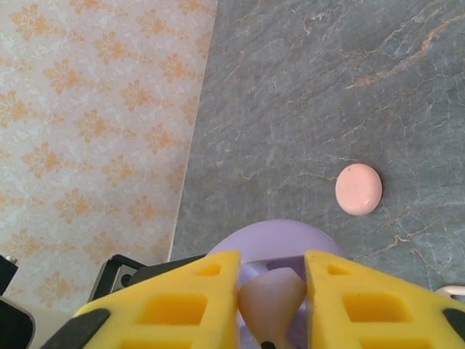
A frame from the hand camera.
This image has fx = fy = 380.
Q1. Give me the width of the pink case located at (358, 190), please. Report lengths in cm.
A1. 4.7

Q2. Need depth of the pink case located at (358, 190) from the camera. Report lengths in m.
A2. 0.353

